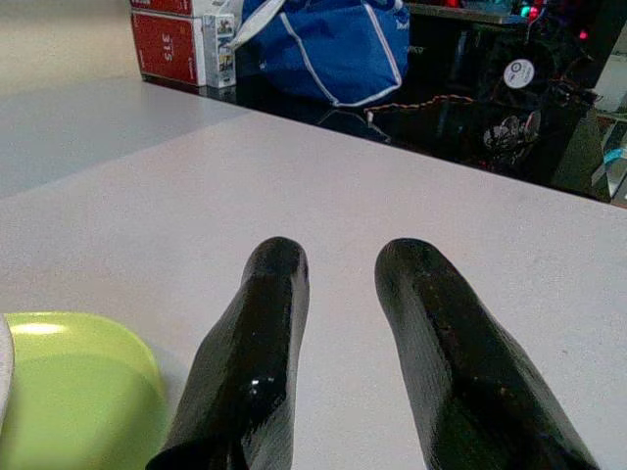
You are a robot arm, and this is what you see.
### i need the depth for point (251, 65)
About 72.9 centimetres from the camera.

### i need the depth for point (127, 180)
About 37.3 centimetres from the camera.

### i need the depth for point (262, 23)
About 63.8 centimetres from the camera.

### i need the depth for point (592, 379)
About 21.1 centimetres from the camera.

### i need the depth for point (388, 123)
About 64.2 centimetres from the camera.

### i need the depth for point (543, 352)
About 22.5 centimetres from the camera.

